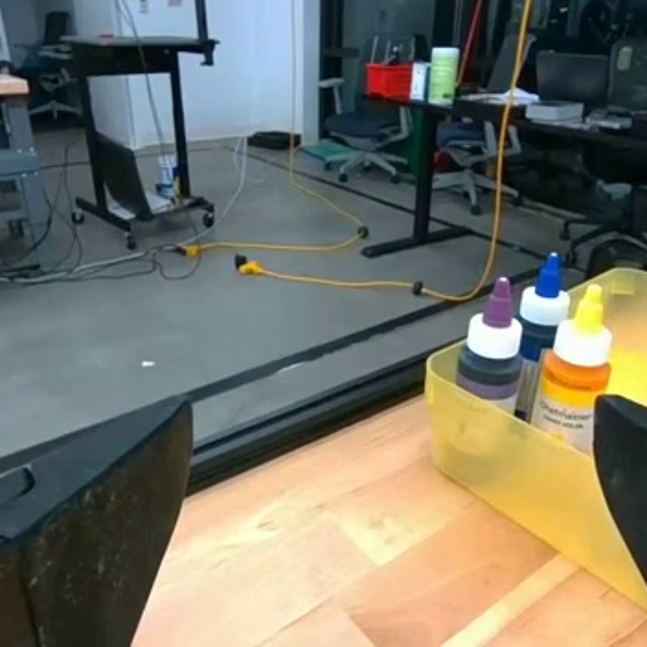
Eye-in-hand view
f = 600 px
How far is the blue bottle at (543, 315) laterally from where the fingertips are, in inches?
Answer:
right 4.1
What about the orange bottle at (576, 372), within 5in of the jaw tips?
Answer:
No.
Determine the axial distance between the fingertips and the blue bottle at (543, 315). (in inches)
Answer:
9.0
